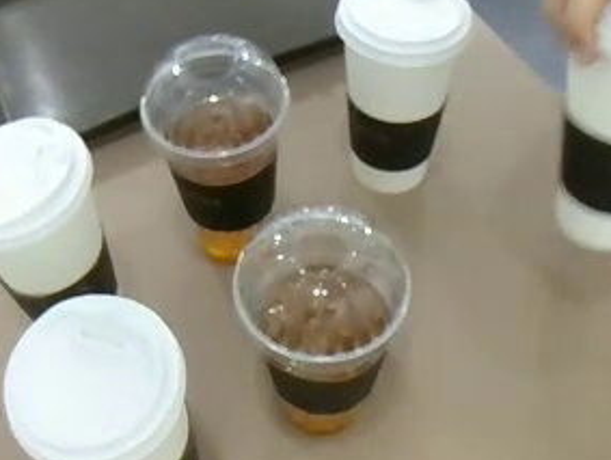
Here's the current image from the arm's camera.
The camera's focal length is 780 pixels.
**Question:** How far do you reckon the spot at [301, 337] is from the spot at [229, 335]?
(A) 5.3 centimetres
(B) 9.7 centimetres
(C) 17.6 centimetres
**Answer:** C

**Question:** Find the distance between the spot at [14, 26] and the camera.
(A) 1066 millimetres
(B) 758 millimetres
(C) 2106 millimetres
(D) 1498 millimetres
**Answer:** B

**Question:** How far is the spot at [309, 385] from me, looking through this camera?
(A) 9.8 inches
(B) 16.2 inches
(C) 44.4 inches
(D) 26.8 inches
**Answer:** B

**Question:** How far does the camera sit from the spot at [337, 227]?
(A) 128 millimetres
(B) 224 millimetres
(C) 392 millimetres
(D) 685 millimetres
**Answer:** C

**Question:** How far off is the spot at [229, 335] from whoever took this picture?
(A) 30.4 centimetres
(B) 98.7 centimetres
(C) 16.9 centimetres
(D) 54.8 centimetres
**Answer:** D

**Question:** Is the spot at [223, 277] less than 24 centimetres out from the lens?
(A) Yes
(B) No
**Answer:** B

